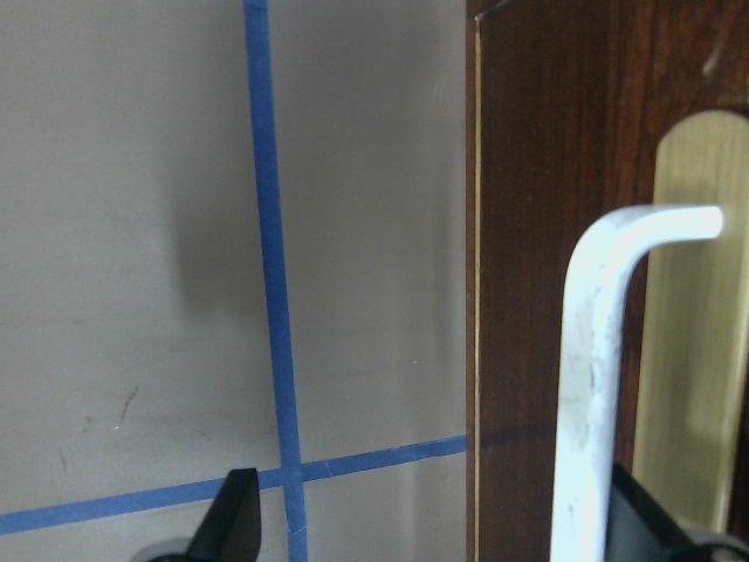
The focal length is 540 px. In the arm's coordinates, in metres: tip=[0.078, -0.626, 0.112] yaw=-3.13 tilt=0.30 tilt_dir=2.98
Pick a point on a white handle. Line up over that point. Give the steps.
White handle: at (612, 246)
Spot straight below the gripper: (335, 362)
Offset right in the picture ≈ 0.036 m
Offset up in the picture ≈ 0.070 m
Picture right, in the arm's axes = (cos(yaw), sin(yaw)) = (cos(-3.13), sin(-3.13)) = (-1.000, -0.012)
Picture up, in the arm's axes = (-sin(yaw), cos(yaw)) = (0.012, -1.000)
Move = offset right · picture right + offset up · picture up = 0.036 · (-1.000, -0.012) + 0.070 · (0.012, -1.000) = (-0.035, -0.070) m
Goal = tip + move = (0.078, -0.626) + (-0.035, -0.070) = (0.043, -0.696) m
Length of the move = √((-0.035)² + (-0.070)²) = 0.078 m
Already lined up (within 0.02 m)? 0.078 ≥ 0.02, so no
